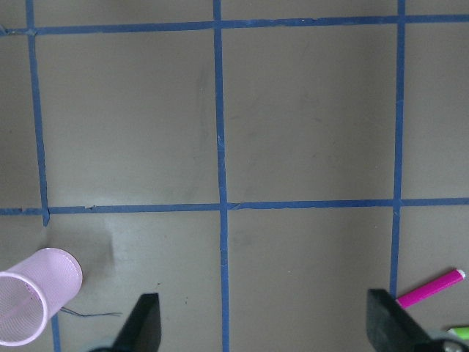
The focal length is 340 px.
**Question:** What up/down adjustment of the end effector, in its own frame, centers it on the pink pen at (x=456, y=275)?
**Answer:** down by 11.4 centimetres

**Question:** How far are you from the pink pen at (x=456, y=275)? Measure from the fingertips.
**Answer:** 43.6 centimetres

